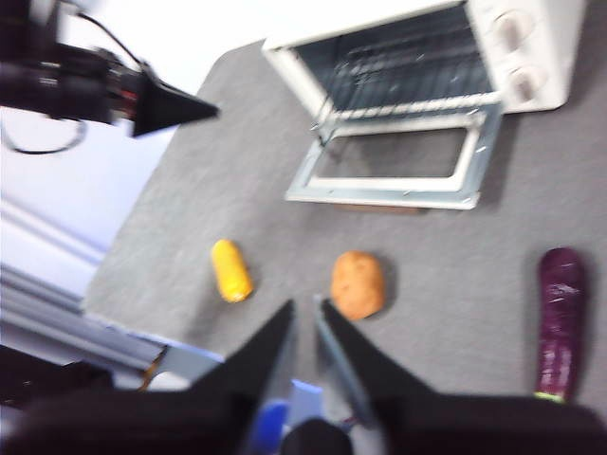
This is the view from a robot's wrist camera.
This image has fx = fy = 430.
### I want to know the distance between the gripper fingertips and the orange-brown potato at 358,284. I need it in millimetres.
373 mm

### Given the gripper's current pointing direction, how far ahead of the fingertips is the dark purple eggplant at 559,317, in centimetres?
21.3 cm

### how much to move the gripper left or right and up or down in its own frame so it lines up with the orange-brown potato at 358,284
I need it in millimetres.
56 mm to the right, then 173 mm down

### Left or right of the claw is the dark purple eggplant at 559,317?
Right

